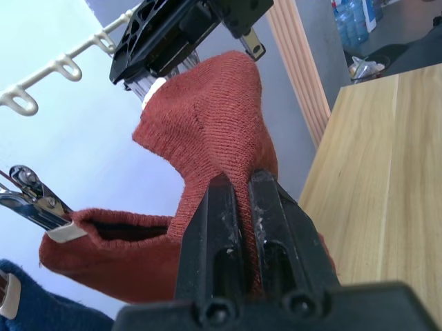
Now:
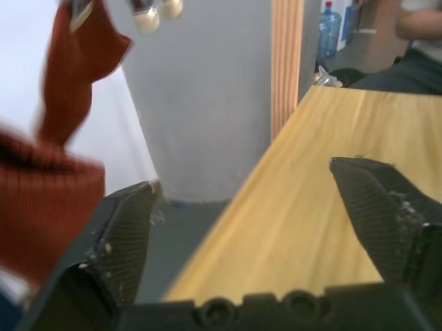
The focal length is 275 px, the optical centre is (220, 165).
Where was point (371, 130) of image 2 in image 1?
[414, 114]
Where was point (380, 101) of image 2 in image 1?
[417, 81]
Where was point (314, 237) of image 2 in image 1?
[376, 242]
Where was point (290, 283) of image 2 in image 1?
hidden
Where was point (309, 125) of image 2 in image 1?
[347, 128]
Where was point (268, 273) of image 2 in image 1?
hidden
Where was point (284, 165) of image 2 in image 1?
[331, 176]
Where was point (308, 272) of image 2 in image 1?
[377, 279]
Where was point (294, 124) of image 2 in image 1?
[332, 132]
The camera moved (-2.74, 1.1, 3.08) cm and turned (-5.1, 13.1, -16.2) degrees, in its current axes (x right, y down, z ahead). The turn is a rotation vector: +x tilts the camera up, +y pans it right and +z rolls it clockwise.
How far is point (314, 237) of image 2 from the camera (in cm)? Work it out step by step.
In image 1: (376, 242)
Lens distortion: small
With the camera's turn undone = (376, 242) rotated by (5.1, -13.1, 16.2) degrees = (279, 239)
Parallax in x = 279 - 314 = -35 px
Pixels from centre = 279 - 220 = 59 px
Depth = (focal length * move right - pixels from centre * move ahead) / parallax = (275 * (-2.74) - 59 * 3.08) / (-35) = (-753.5 - 181.72) / (-35) = -935.22 / (-35) = 26.7 cm
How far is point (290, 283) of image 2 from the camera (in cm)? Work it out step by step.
In image 1: hidden, so can't triangulate
Depth ≈ 23.5 cm
